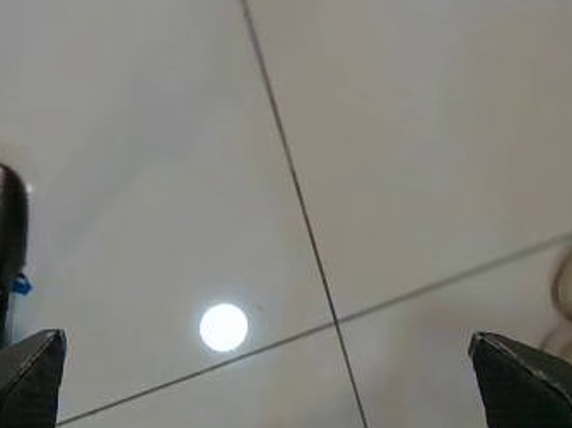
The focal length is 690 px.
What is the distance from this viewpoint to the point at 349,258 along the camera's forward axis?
0.794 metres

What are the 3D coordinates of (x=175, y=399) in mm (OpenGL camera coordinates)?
(-121, -203, -742)

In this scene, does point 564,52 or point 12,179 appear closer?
point 12,179

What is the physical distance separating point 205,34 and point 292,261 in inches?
10.15

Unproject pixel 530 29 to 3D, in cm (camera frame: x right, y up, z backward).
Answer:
(30.0, 22.7, -92.2)

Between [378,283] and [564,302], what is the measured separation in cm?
23.9

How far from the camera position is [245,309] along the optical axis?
759 mm

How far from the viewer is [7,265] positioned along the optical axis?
653mm

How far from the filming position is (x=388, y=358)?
2.688 feet

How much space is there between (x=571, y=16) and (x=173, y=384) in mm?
676

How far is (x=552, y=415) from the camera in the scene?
92 mm

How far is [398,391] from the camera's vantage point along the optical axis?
0.826 meters

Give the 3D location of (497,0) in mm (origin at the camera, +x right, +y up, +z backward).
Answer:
(256, 260, -908)

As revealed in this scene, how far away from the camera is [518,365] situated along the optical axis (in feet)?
0.341

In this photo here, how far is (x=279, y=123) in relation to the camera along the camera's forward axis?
760 millimetres

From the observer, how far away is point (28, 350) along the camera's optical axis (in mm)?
103

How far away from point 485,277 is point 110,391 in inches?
18.10

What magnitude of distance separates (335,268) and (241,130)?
186mm

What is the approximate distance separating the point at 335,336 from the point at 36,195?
0.363 meters
